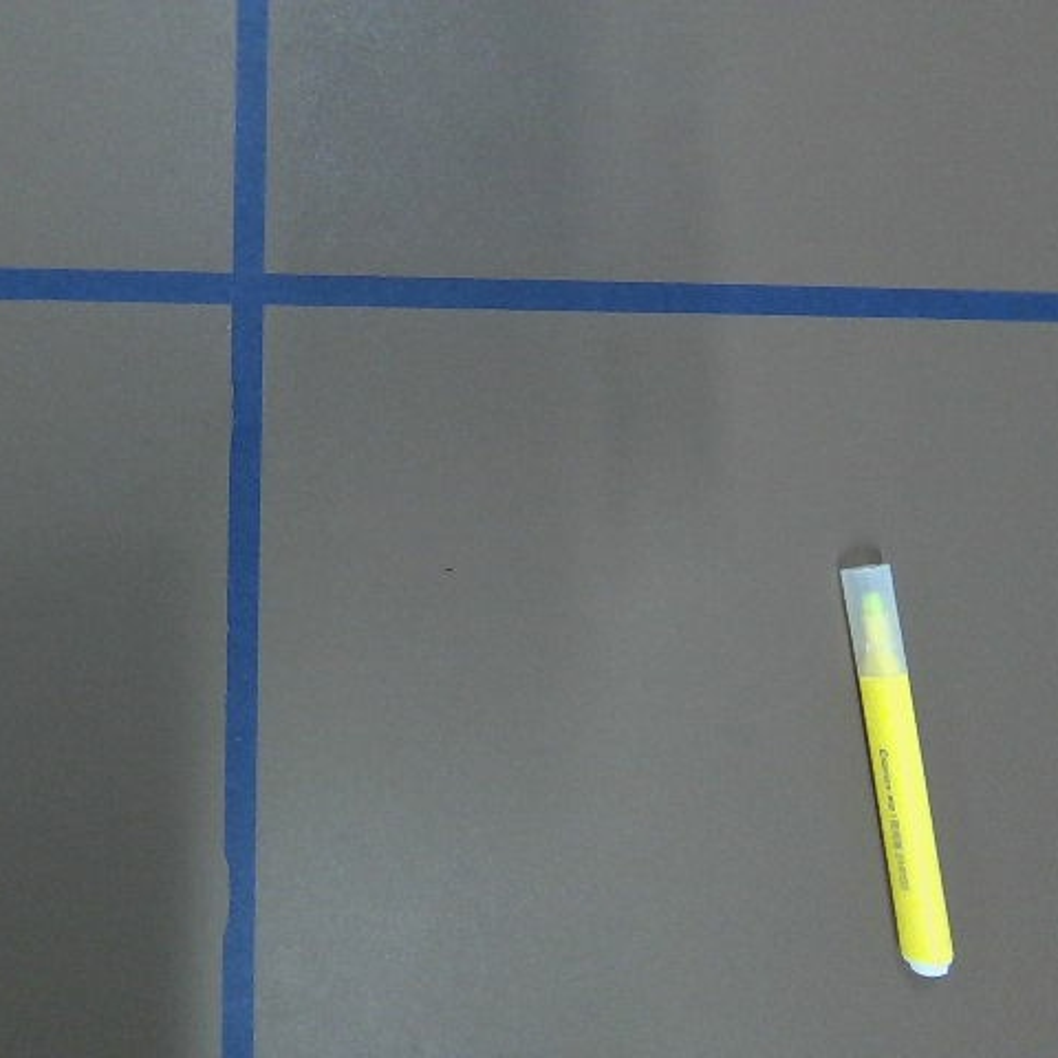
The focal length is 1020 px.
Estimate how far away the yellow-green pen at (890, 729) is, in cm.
33.8
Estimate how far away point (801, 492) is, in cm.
34.0
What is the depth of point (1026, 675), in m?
0.344
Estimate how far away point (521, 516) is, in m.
0.333
